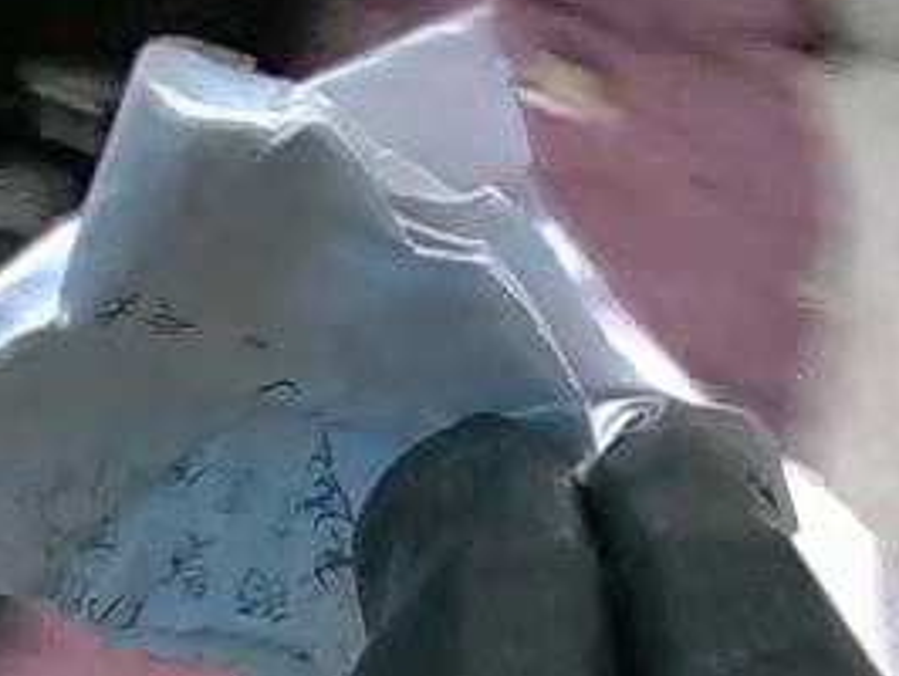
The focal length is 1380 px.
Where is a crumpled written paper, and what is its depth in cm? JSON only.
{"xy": [238, 346], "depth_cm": 10.1}
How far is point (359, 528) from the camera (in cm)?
10.3
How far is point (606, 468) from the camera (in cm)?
9.3
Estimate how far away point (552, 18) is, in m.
1.217
